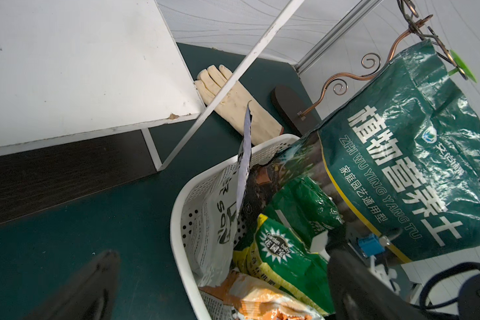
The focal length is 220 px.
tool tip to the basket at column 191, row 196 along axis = 6.9 in.
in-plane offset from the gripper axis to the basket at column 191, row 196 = 1.8 in left / 4.5 in down.
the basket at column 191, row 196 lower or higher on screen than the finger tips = Higher.
